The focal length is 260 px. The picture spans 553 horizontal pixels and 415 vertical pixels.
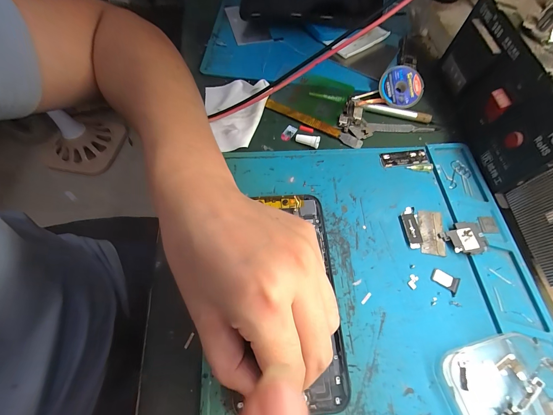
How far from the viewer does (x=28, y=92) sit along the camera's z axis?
0.20 metres

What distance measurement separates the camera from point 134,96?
0.615ft

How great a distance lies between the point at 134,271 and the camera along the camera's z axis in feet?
1.39

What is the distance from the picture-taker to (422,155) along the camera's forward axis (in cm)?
24.7

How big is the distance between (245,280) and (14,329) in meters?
0.25

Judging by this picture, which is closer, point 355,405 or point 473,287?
point 355,405

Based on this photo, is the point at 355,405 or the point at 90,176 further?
the point at 90,176

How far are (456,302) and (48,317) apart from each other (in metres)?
0.37

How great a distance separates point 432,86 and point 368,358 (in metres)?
0.30

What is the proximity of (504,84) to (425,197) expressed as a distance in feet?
0.35

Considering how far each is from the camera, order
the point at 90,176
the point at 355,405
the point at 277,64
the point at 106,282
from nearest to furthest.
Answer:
the point at 355,405, the point at 277,64, the point at 106,282, the point at 90,176

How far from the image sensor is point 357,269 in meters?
0.20

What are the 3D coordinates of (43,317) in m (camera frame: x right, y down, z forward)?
(-0.231, 0.109, 0.257)

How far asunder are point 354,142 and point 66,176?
127.7 centimetres

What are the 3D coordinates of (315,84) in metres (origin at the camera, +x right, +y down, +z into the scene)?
(0.042, -0.133, 0.279)

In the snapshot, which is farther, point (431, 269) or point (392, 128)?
point (392, 128)

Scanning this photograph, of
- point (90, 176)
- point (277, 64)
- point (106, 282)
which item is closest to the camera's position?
point (277, 64)

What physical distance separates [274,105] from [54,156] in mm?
1223

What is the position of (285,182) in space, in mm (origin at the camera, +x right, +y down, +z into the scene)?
(8, -23, 232)

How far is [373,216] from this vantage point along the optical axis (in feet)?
0.72

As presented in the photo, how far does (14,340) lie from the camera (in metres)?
0.23

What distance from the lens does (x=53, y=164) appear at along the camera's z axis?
107.3 cm

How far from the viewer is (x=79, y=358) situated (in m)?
0.29
